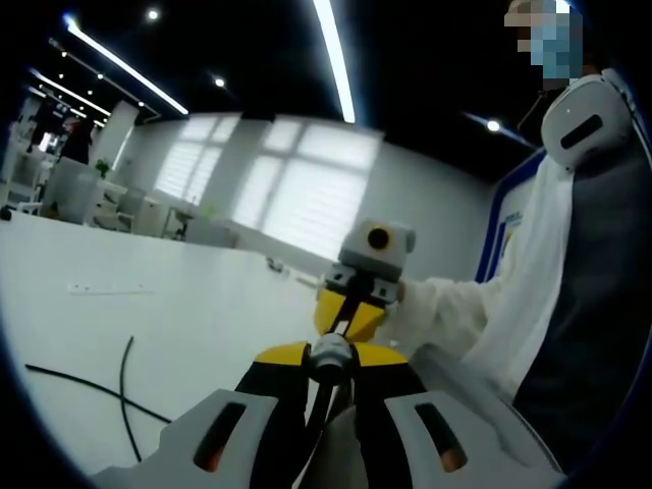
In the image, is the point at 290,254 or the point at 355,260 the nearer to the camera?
the point at 355,260

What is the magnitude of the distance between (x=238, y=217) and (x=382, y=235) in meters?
2.69

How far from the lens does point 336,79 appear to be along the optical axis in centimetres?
157.9

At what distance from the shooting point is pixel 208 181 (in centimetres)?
270.6

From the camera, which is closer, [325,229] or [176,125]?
[325,229]

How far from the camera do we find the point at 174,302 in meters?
0.49

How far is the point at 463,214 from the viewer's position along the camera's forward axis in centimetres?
225.6

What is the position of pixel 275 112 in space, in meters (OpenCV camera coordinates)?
(-0.785, -1.962, 2.665)

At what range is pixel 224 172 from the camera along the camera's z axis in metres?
2.68

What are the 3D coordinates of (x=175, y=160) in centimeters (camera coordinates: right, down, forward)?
(-267.1, -149.2, 284.1)

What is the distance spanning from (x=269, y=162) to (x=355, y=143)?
113.7 cm

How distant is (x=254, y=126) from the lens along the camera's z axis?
106.00 inches

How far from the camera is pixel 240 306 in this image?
2.327ft

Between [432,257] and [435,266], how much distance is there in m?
0.11

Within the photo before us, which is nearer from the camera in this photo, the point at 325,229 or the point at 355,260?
the point at 355,260

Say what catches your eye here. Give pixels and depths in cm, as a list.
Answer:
- gland (331,359): 8.9 cm

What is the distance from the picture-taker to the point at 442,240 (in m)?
2.27

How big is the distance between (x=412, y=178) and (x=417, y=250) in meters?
0.86
